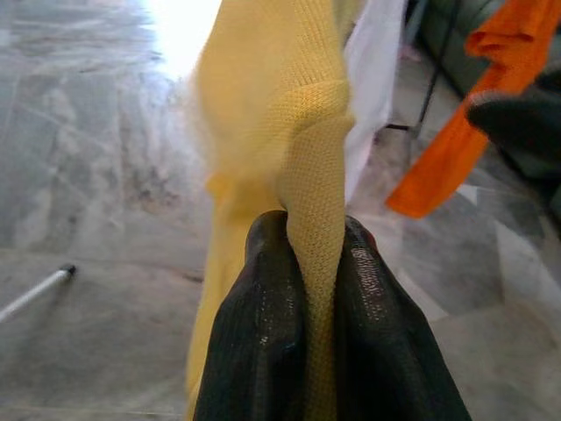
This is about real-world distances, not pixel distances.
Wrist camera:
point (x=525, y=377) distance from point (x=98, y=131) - 132.9cm
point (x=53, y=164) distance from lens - 94.7cm
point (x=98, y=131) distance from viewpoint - 106.2cm
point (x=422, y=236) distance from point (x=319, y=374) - 106.3cm
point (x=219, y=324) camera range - 6.0cm
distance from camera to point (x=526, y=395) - 84.8cm
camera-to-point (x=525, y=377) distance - 87.0cm
